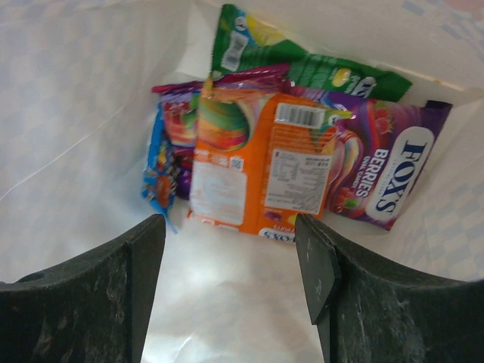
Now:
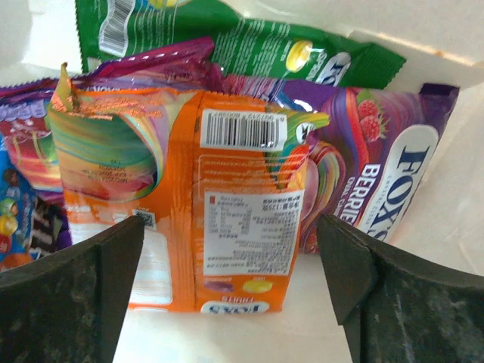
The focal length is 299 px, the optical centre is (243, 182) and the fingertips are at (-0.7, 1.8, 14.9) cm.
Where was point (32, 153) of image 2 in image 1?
[178, 122]
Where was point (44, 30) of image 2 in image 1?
[192, 54]
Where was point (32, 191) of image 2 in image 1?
[171, 145]
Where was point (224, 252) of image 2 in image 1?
[279, 191]
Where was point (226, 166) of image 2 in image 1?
[287, 134]
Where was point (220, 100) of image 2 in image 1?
[289, 98]
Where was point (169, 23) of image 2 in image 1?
[265, 54]
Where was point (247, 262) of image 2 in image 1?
[293, 200]
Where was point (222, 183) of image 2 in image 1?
[284, 144]
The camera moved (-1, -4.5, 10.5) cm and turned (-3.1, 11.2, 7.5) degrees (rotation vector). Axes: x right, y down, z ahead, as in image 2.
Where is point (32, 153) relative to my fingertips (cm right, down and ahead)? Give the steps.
Match in image 1: (178, 122)
Lens distortion: small
Corrected for the turn = (178, 122) rotated by (3.1, -11.2, -7.5) degrees = (103, 114)
Parallax in x = 103 - 32 = 71 px
Pixels from centre = 103 - 243 = -140 px
Depth = (focal length * move right - pixels from centre * move ahead) / parallax = (299 * (-1) - (-140) * 10.5) / 71 = (-299 - (-1470)) / 71 = 1171 / 71 = 16.5 cm
Right of the camera: about -11.8 cm
Down from the camera: about -1.6 cm
Offset = (right, down, depth) - fingertips = (-11.8, -1.6, 16.5) - (-0.7, 1.8, 14.9) = (-11.1, -3.4, 1.6) cm
If I closed now, would that point be between the fingertips? no
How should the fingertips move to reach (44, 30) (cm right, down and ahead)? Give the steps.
Match in image 1: (192, 54)
Lens distortion: small
Corrected for the turn = (192, 54) rotated by (3.1, -11.2, -7.5) degrees = (108, 38)
Parallax in x = 108 - 44 = 64 px
Pixels from centre = 108 - 243 = -135 px
Depth = (focal length * move right - pixels from centre * move ahead) / parallax = (299 * (-1) - (-135) * 10.5) / 64 = (-299 - (-1417.5)) / 64 = 1118.5 / 64 = 17.5 cm
Right of the camera: about -11.8 cm
Down from the camera: about -9.1 cm
Offset = (right, down, depth) - fingertips = (-11.8, -9.1, 17.5) - (-0.7, 1.8, 14.9) = (-11.1, -10.9, 2.6) cm
If I closed now, would that point be between the fingertips? no
